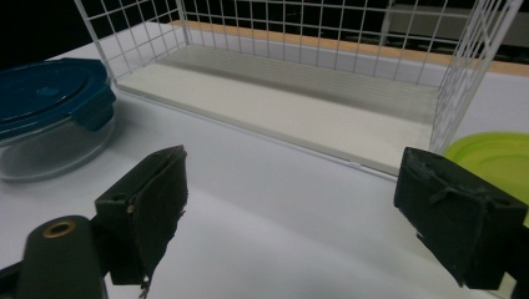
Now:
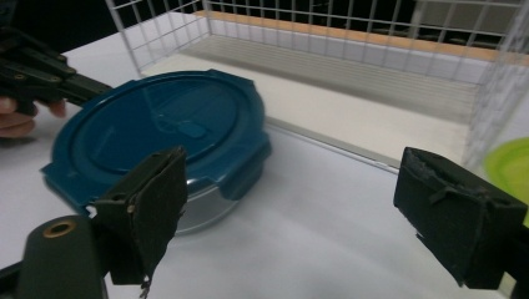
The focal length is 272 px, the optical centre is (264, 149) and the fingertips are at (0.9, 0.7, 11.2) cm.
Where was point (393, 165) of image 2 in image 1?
[367, 164]
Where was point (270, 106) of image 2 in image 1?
[248, 113]
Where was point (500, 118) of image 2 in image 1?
[455, 118]
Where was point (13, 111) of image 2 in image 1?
out of view
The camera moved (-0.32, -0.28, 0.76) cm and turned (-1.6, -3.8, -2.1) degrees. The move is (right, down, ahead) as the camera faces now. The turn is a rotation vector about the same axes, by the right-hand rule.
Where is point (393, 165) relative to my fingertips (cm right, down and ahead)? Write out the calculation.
Match in image 1: (367, 164)
Lens distortion: small
Corrected for the turn = (367, 164) rotated by (1.6, 3.8, 2.1) degrees = (388, 161)
Parallax in x = 388 - 393 = -5 px, too small to triangulate
Depth by eye ≈ 22.7 cm
Right of the camera = (x - centre x) * depth / focal length = (393 - 264) * 22.7 / 272 = 10.8 cm
Down from the camera = (y - centre y) * depth / focal length = (165 - 149) * 22.7 / 272 = 1.3 cm
Offset = (right, down, depth) - fingertips = (10.8, 1.3, 22.7) - (0.9, 0.7, 11.2) = (9.9, 0.6, 11.5) cm
Would the fingertips close on that exact spot? no
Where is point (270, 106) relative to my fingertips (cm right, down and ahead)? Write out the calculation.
Match in image 1: (248, 113)
Lens distortion: small
Corrected for the turn = (248, 113) rotated by (1.6, 3.8, 2.1) degrees = (267, 105)
Parallax in x = 267 - 270 = -3 px, too small to triangulate
Depth by eye ≈ 29.4 cm
Right of the camera = (x - centre x) * depth / focal length = (270 - 264) * 29.4 / 272 = 0.6 cm
Down from the camera = (y - centre y) * depth / focal length = (106 - 149) * 29.4 / 272 = -4.6 cm
Offset = (right, down, depth) - fingertips = (0.6, -4.6, 29.4) - (0.9, 0.7, 11.2) = (-0.3, -5.3, 18.2) cm
Would the fingertips close on that exact spot? no
